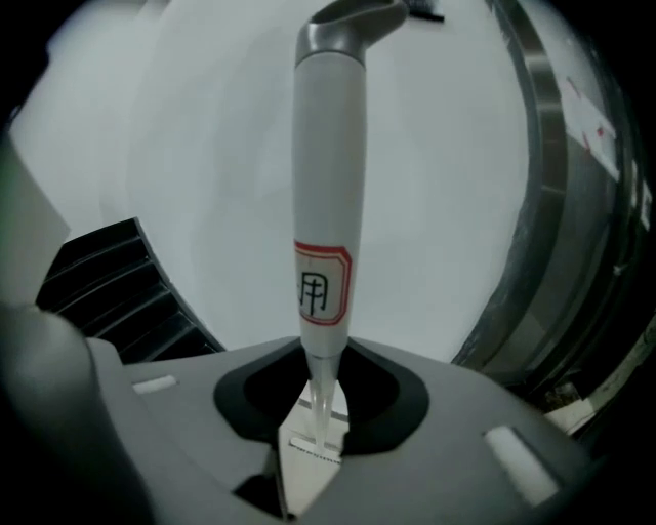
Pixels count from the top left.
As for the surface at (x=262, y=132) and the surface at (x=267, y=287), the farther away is the surface at (x=267, y=287).
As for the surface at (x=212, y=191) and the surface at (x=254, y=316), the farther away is the surface at (x=254, y=316).
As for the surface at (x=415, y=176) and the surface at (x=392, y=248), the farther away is the surface at (x=392, y=248).
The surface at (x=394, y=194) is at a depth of 9.0 inches.
